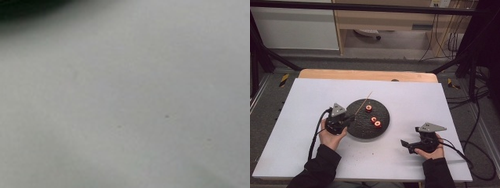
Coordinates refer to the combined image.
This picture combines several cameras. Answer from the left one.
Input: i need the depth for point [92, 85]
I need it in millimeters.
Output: ~155 mm.
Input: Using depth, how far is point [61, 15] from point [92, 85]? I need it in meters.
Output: ~0.051 m.
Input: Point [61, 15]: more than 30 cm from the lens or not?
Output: No.
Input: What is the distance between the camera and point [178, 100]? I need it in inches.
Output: ~5.9 in.
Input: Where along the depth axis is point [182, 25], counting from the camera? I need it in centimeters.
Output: ~17.6 cm.
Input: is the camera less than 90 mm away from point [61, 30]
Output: No.
